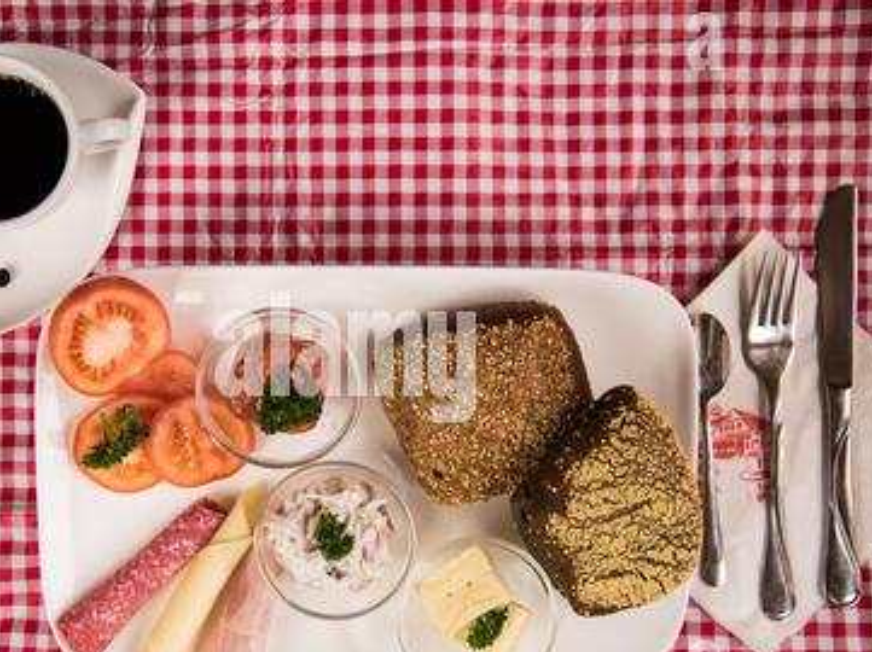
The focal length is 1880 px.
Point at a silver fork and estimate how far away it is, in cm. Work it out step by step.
Position in the image: (771, 370)
Endpoints: (771, 254), (776, 616)
Apparent size = √((776 − 771)² + (616 − 254)²) = 362 px
Actual size ≈ 19.4 cm
Distance from the camera = focal length × actual size / apparent size = 1880 × 19.4 / 362 = 100.8 cm
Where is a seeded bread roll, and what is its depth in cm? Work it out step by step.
Position in the image: (612, 508)
Endpoints: (602, 614), (621, 387)
Apparent size = √((621 − 602)² + (614 − 387)²) = 228 px
Actual size ≈ 11.4 cm
Distance from the camera = focal length × actual size / apparent size = 1880 × 11.4 / 228 = 94.0 cm
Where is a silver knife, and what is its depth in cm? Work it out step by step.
Position in the image: (836, 385)
Endpoints: (836, 191), (841, 602)
Apparent size = √((841 − 836)² + (602 − 191)²) = 411 px
Actual size ≈ 22.0 cm
Distance from the camera = focal length × actual size / apparent size = 1880 × 22.0 / 411 = 100.6 cm
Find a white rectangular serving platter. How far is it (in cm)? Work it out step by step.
Position in the image: (370, 641)
Endpoints: (42, 510), (694, 409)
Apparent size = √((694 − 42)² + (510 − 409)²) = 660 px
Actual size ≈ 34.7 cm
Distance from the camera = focal length × actual size / apparent size = 1880 × 34.7 / 660 = 98.8 cm
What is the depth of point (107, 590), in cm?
98.7
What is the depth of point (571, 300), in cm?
98.2
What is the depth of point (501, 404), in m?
0.947
